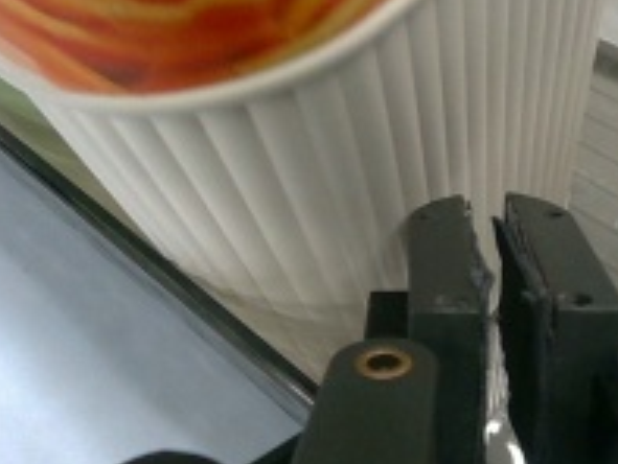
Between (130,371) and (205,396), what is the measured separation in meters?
0.022

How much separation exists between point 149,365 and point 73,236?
1.96 inches

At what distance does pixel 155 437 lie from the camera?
0.177 m

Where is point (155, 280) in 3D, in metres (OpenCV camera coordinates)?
(-0.040, 0.013, 0.193)

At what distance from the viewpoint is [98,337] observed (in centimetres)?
19.4

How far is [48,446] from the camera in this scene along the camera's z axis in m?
0.182

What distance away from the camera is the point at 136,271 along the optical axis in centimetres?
19.9

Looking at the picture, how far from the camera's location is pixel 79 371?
19.0cm

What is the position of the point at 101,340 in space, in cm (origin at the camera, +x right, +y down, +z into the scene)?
(-5.4, 2.9, 19.4)

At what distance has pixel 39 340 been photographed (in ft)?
0.648

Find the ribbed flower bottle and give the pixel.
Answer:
[359, 133]

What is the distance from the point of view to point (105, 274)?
0.667 ft

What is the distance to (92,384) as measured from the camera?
0.188 m
